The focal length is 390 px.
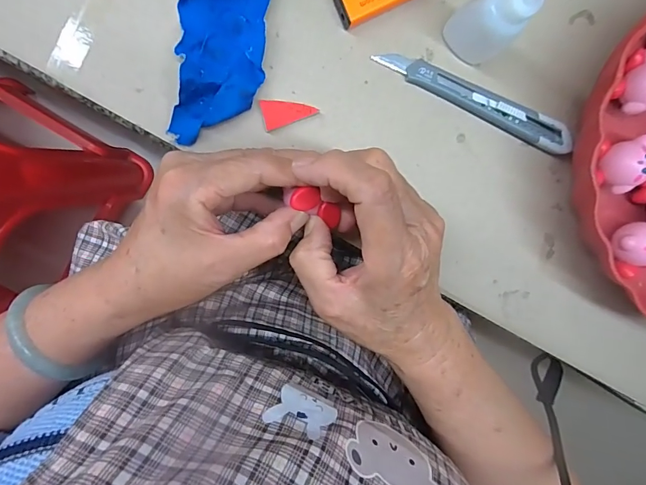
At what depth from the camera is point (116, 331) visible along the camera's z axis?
0.221 metres

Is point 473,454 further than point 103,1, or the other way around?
point 473,454

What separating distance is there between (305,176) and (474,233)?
15.2cm

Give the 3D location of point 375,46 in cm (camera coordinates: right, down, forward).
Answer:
(3.2, -12.4, 25.3)

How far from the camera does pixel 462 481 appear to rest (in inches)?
8.80

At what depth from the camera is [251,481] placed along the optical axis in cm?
16.2

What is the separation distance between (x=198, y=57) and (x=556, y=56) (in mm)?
235

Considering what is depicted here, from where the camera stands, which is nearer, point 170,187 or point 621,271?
point 170,187

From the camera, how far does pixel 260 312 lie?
30.6 centimetres

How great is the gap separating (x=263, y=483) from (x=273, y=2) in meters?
0.259

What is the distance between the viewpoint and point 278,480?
16.7 centimetres

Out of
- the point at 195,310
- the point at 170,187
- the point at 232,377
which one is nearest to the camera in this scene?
the point at 170,187

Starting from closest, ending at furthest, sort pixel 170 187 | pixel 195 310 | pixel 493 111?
1. pixel 170 187
2. pixel 493 111
3. pixel 195 310

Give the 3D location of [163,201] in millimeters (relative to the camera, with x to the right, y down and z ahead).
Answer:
(-79, -20, 188)

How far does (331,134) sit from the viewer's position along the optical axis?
25.6 cm

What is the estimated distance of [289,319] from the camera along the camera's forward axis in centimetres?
31.1

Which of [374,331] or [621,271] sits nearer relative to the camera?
[374,331]

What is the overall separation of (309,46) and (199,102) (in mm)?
77

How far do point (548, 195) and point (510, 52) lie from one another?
10.0cm

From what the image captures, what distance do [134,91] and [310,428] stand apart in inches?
8.58

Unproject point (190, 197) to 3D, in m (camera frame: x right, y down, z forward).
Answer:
(-0.065, -0.022, 0.187)

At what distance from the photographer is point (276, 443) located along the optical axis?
0.589 ft

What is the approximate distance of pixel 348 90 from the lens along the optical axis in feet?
0.835
